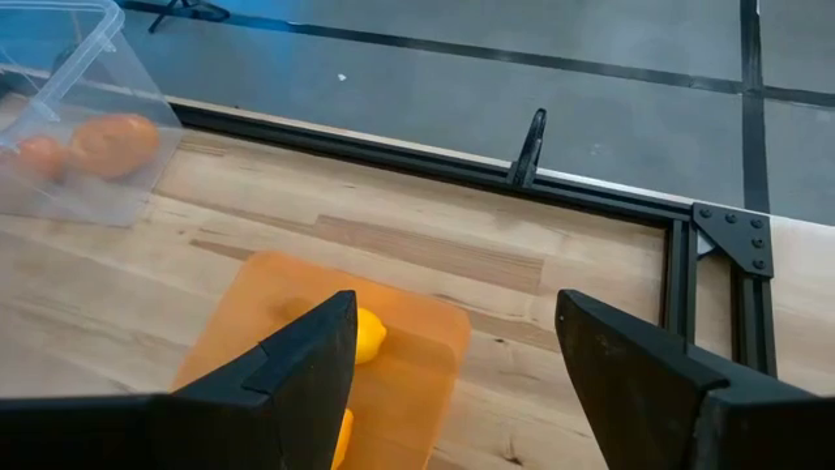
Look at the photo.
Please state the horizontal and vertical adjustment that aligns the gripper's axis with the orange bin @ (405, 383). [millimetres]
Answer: It's 28 mm left and 177 mm down in the gripper's frame.
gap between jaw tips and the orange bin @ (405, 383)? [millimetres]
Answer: It measures 257 mm.
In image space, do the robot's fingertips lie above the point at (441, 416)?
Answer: Yes.
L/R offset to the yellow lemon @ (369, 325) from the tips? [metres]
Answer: Around 0.054 m left.
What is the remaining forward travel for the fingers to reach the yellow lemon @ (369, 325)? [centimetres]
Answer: Looks like 18.7 cm.
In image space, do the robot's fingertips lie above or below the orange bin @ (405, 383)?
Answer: In the 2D image, the robot's fingertips are above the orange bin @ (405, 383).
